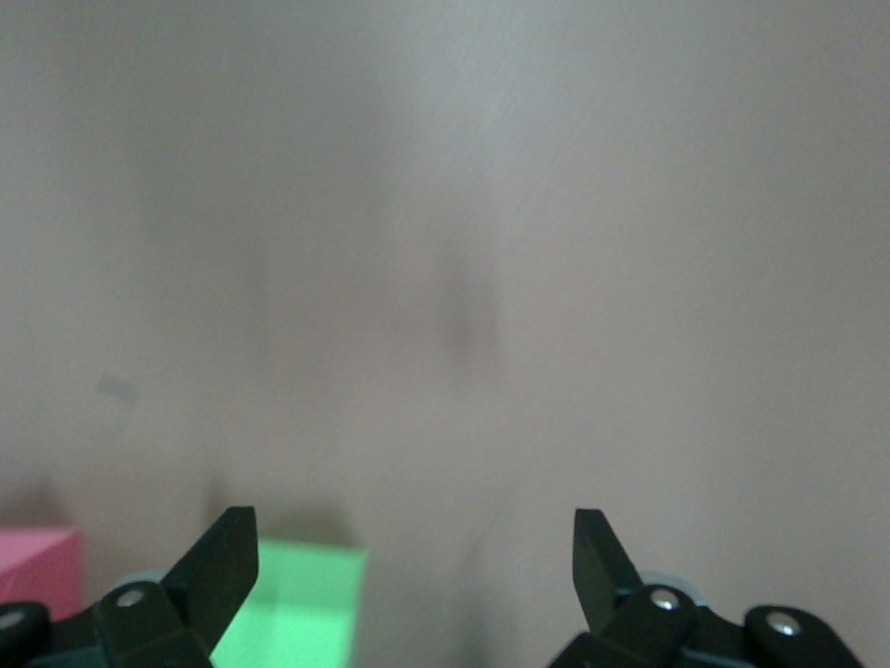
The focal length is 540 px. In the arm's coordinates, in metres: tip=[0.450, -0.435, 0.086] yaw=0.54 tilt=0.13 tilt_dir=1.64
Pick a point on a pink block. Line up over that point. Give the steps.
Pink block: at (38, 557)
Spot straight below the gripper: (416, 475)
Error right in the picture: about -0.162 m
Error up in the picture: about -0.024 m
Picture right, in the arm's axes = (cos(yaw), sin(yaw)) = (cos(0.54), sin(0.54)) = (0.858, 0.514)
Picture up, in the arm's axes = (-sin(yaw), cos(yaw)) = (-0.514, 0.858)
Move = error right * picture right + error up * picture up = -0.162 * (0.858, 0.514) + (-0.024) * (-0.514, 0.858) = (-0.127, -0.104) m
Goal = tip + move = (0.450, -0.435) + (-0.127, -0.104) = (0.323, -0.539) m
Distance to move = sqrt((-0.127)^2 + (-0.104)^2) = 0.164 m
Lined up before moving (within 0.02 m)? 0.164 >= 0.02, so no
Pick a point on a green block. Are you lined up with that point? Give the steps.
Green block: at (295, 622)
Spot straight below the gripper: (416, 475)
Error right in the picture: about -0.059 m
Error up in the picture: about -0.068 m
Picture right, in the arm's axes = (cos(yaw), sin(yaw)) = (cos(0.54), sin(0.54)) = (0.858, 0.514)
Picture up, in the arm's axes = (-sin(yaw), cos(yaw)) = (-0.514, 0.858)
Move = error right * picture right + error up * picture up = -0.059 * (0.858, 0.514) + (-0.068) * (-0.514, 0.858) = (-0.016, -0.089) m
Goal = tip + move = (0.450, -0.435) + (-0.016, -0.089) = (0.434, -0.524) m
Distance to move = sqrt((-0.016)^2 + (-0.089)^2) = 0.090 m
Lined up (within 0.02 m)? 0.090 >= 0.02, so no
